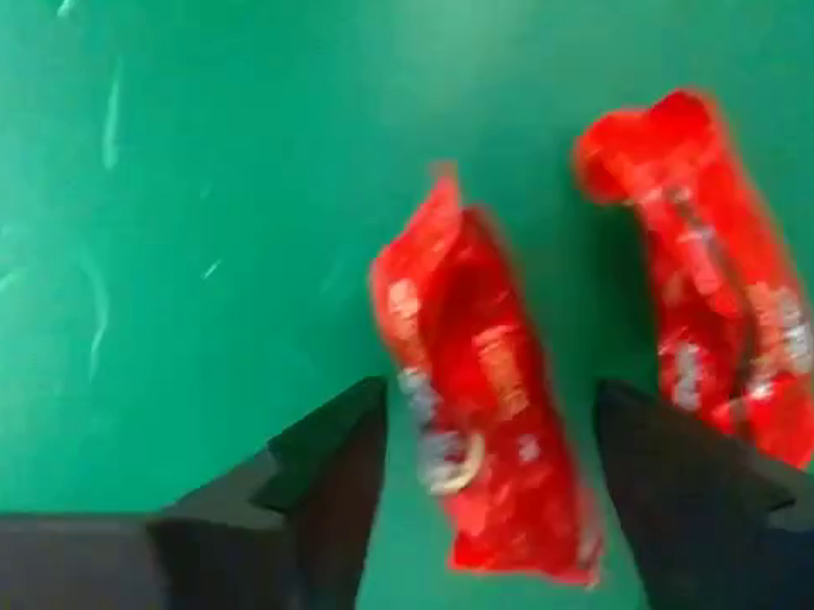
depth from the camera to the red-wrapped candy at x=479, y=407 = 9.4 cm
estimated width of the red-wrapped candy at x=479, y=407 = 2.4 cm
